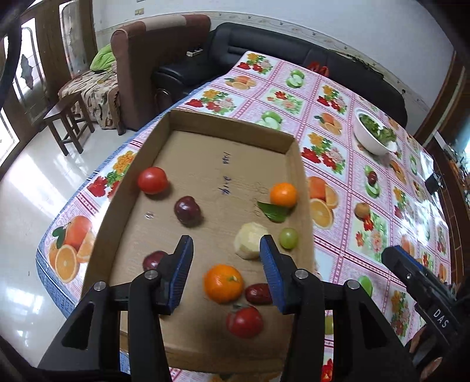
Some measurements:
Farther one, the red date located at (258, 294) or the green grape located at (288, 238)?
The green grape, I'd say.

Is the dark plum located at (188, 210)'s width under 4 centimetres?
yes

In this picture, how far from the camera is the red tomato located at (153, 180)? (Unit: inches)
I'd estimate 7.5 inches.

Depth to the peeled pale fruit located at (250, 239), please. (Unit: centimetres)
I'd estimate 16.4 centimetres.

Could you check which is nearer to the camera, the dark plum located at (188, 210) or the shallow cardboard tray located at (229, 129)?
That's the dark plum.

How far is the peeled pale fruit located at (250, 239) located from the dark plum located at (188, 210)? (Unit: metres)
It comes to 0.068 metres.

